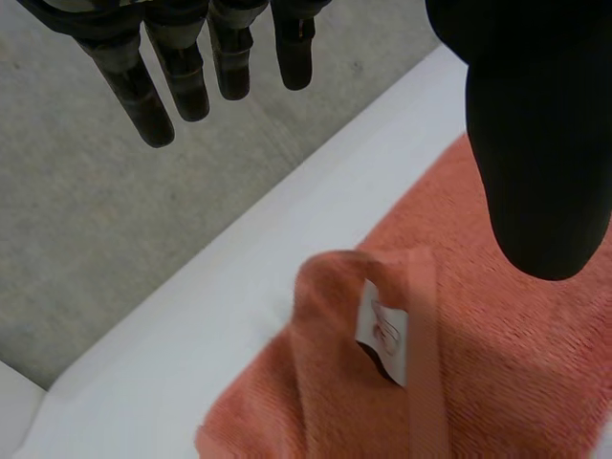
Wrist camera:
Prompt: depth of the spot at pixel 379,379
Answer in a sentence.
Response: The camera is separated from the spot at pixel 379,379 by 208 mm.

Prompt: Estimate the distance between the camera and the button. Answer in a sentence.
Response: I can't see the button here.

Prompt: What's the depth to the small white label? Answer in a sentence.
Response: The estimated depth of the small white label from the camera is 232 mm.

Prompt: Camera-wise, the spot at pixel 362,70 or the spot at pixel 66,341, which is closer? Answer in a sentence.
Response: Of the spot at pixel 362,70 and the spot at pixel 66,341, the camera is closer to the spot at pixel 66,341.

